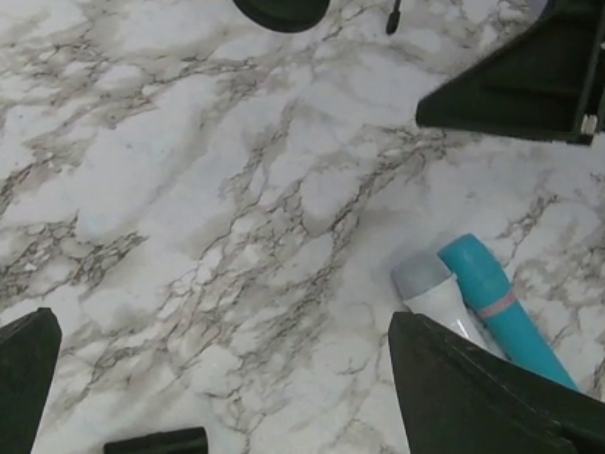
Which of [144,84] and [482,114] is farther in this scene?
[144,84]

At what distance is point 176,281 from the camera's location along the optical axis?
0.45 metres

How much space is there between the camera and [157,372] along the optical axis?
422mm

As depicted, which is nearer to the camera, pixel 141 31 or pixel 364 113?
pixel 141 31

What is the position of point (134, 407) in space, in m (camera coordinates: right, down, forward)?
(-0.124, 0.133, 0.407)

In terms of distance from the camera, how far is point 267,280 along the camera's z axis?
1.578 feet

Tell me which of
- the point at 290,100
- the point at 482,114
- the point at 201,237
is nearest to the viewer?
the point at 482,114

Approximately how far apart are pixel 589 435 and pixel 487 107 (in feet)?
0.88

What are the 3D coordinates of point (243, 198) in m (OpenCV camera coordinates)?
(-0.052, -0.024, 0.499)

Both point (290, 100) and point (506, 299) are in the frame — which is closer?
point (506, 299)

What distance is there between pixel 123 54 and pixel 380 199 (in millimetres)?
268

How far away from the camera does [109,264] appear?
43.7cm

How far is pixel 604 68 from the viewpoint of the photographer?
30.9cm

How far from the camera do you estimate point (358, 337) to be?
494mm

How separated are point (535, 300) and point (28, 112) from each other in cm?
49.6

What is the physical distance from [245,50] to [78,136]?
0.18 m

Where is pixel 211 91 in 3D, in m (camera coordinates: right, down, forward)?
(-0.084, -0.123, 0.524)

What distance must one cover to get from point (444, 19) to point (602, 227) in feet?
0.94

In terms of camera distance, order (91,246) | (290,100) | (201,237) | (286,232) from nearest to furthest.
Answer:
(91,246)
(201,237)
(286,232)
(290,100)

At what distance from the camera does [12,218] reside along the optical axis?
0.42 metres

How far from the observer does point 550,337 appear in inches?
22.38

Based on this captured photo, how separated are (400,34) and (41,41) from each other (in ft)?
1.20

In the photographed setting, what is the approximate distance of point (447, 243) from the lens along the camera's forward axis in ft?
1.84
